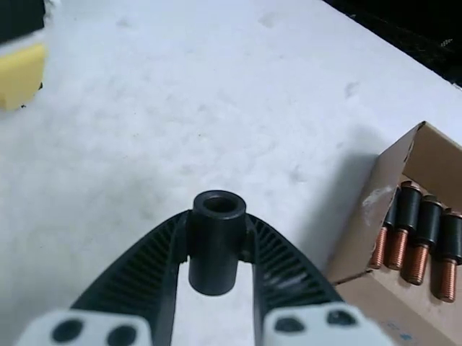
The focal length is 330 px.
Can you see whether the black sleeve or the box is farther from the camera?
the box
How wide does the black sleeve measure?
2.2 centimetres
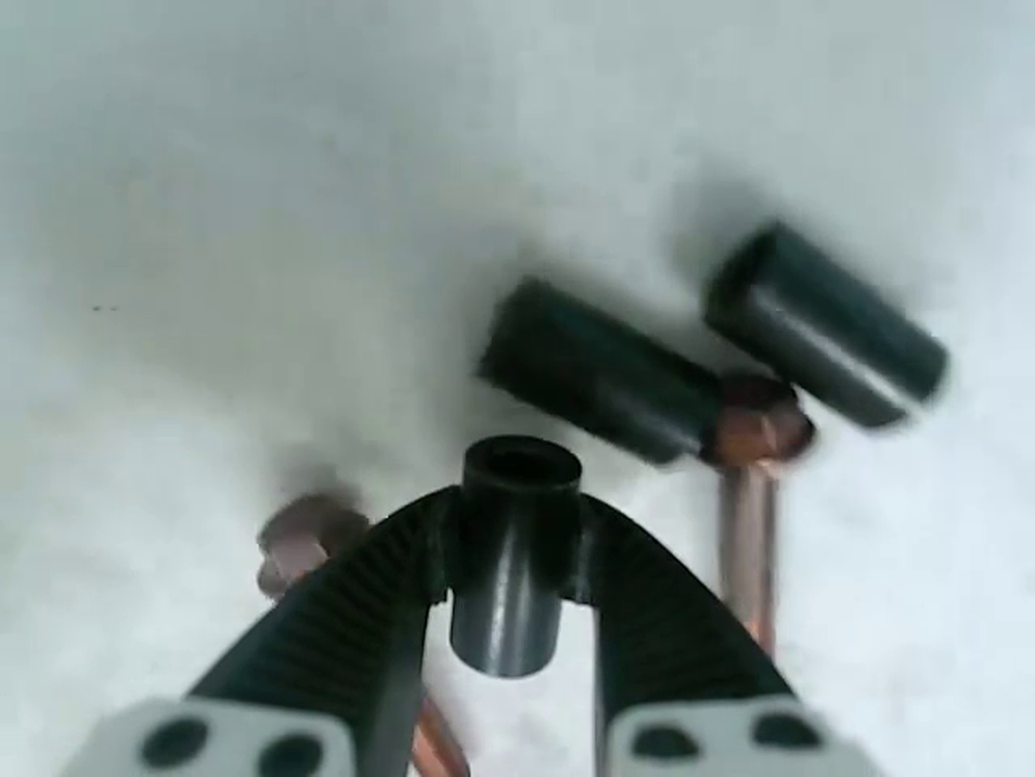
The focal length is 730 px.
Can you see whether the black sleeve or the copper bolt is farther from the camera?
the copper bolt
